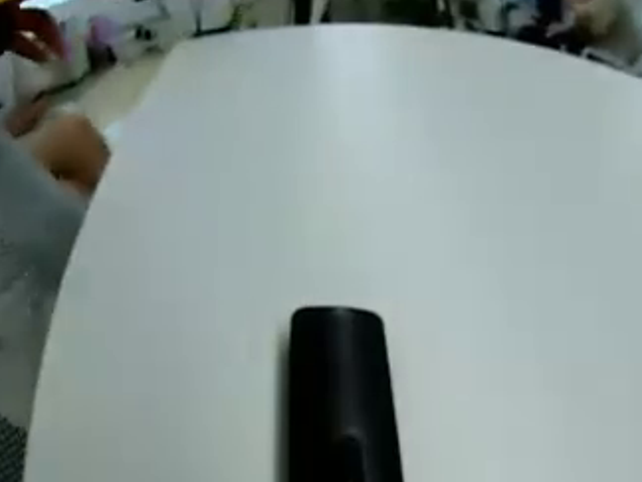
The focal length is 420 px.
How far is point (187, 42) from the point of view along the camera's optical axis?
629 millimetres

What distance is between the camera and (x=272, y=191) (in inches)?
10.23

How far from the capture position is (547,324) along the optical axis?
17.9 centimetres

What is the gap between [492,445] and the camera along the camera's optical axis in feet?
0.442

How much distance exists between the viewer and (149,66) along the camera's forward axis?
343.3 cm

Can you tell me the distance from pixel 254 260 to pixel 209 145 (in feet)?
0.467

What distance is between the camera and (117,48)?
3483 millimetres

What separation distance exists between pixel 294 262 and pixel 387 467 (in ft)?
0.391

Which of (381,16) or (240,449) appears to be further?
(381,16)

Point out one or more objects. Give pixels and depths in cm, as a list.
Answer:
- white tabletop (603, 312): 18.6 cm
- black remote (345, 473): 10.7 cm

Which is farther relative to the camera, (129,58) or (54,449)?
(129,58)

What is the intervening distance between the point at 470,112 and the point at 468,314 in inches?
9.98

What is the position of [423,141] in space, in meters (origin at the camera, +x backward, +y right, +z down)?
(-0.312, 0.076, -0.080)

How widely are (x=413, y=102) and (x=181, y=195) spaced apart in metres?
0.230

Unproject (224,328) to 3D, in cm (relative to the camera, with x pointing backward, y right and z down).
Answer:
(-18.0, -4.3, 3.7)

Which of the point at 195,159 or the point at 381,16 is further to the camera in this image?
the point at 381,16

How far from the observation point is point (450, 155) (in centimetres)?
29.7

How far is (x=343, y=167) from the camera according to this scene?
0.280 meters
